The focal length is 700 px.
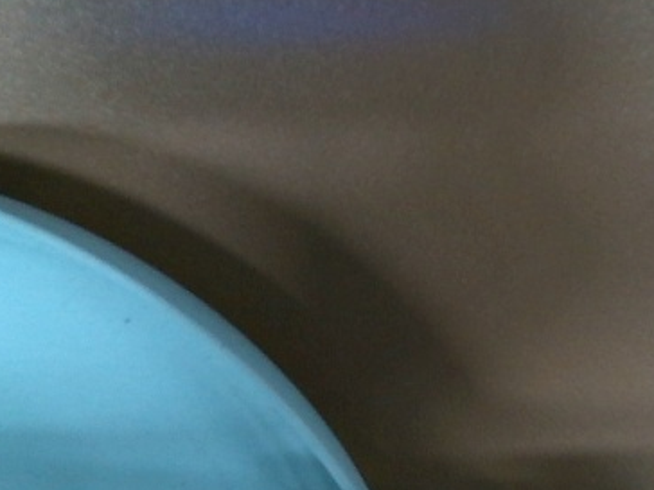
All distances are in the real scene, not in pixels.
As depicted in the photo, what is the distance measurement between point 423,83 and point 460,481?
8.4 centimetres

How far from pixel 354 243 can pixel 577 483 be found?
2.76 inches

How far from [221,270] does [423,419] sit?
5.1cm

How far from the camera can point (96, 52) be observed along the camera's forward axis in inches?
4.96

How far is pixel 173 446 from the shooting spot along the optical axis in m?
0.154

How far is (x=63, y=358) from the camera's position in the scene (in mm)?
150

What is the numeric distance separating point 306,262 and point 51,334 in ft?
0.189

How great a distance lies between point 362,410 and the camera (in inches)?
5.69

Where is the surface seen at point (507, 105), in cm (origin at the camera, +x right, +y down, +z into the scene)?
(3.0, -2.3, 11.6)

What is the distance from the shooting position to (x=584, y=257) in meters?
0.122

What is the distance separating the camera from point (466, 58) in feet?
0.377

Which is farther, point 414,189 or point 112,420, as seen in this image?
point 112,420

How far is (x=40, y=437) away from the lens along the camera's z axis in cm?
16.1

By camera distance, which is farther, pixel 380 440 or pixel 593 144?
pixel 380 440

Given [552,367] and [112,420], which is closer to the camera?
[552,367]

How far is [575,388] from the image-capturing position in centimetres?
13.2

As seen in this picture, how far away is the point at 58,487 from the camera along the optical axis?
0.166 meters

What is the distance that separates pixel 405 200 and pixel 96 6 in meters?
0.061

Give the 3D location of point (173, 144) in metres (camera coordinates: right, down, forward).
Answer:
(-0.027, -0.018, 0.130)

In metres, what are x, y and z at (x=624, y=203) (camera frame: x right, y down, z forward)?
(0.051, -0.007, 0.117)

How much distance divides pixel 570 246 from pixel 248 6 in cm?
6.8
